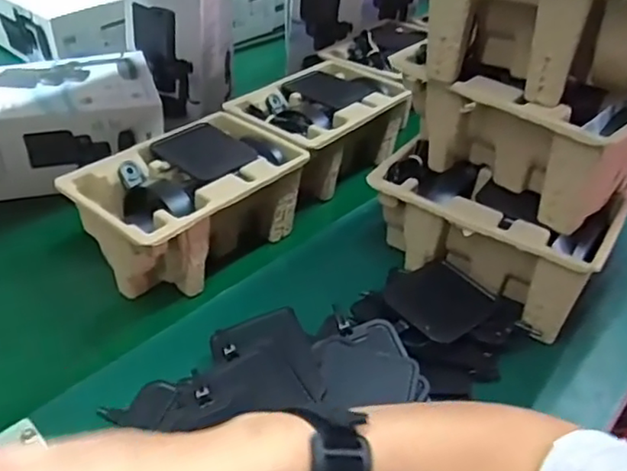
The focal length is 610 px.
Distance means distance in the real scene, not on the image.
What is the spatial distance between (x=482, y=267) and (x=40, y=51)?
0.779 metres

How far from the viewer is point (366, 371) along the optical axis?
1.657 ft

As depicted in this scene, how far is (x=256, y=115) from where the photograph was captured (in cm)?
73.6

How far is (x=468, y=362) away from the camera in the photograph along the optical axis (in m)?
0.554

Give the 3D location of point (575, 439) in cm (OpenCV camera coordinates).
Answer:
(14.6, 11.3, 34.8)

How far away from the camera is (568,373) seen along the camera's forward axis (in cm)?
58.0

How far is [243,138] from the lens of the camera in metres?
0.685

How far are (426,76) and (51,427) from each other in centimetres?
44.0

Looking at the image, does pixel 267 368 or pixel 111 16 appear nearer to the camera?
pixel 267 368

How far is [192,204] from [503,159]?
0.305 metres

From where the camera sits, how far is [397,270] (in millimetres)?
623

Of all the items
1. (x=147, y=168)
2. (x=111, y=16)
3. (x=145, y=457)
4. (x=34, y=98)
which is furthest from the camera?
(x=111, y=16)

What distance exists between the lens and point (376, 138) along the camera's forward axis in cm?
82.8

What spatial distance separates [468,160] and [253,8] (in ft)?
2.330

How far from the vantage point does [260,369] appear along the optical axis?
0.505m

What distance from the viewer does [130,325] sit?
610 millimetres

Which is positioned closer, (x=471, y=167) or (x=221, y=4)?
(x=471, y=167)

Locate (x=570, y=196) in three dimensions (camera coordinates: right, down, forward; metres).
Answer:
(0.221, -0.033, 0.529)

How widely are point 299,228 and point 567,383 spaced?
0.331 meters

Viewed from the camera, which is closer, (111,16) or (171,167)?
(171,167)

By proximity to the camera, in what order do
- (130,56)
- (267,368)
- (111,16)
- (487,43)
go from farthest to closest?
1. (111,16)
2. (130,56)
3. (487,43)
4. (267,368)

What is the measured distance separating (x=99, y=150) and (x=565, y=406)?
22.41 inches

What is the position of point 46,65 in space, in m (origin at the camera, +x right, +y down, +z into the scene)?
(-0.342, -0.218, 0.768)
